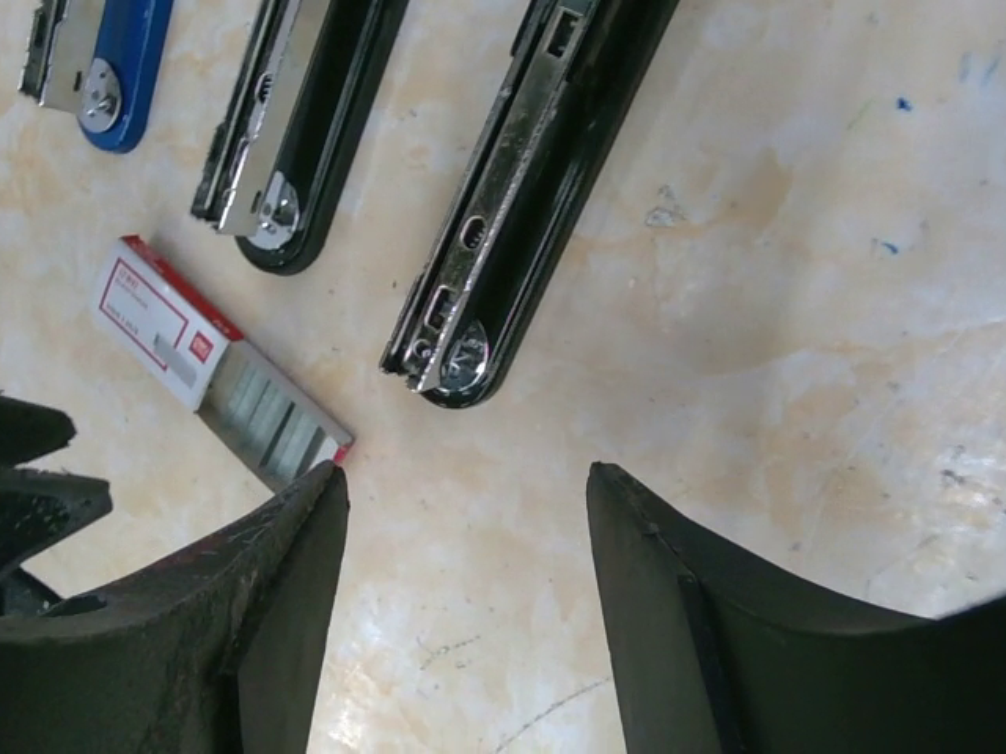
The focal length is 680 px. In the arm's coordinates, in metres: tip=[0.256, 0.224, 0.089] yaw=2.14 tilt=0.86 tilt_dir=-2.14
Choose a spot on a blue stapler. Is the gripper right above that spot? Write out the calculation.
Blue stapler: pixel (98, 38)
Spot straight below the gripper: (577, 424)
Gap right in the image ≈ -0.186 m
Gap up in the image ≈ 0.138 m
Image right, in the arm's axes = (cos(yaw), sin(yaw)) = (cos(2.14), sin(2.14)) = (-0.539, 0.842)
Image up, in the arm's axes = (-sin(yaw), cos(yaw)) = (-0.842, -0.539)
Move = gap right · image right + gap up · image up = -0.186 · (-0.539, 0.842) + 0.138 · (-0.842, -0.539) = (-0.016, -0.231) m
Target = tip + move = (0.256, 0.224) + (-0.016, -0.231) = (0.240, -0.007) m
Distance to move = √((-0.016)² + (-0.231)²) = 0.232 m
Lined up (within 0.02 m)? 0.232 ≥ 0.02, so no
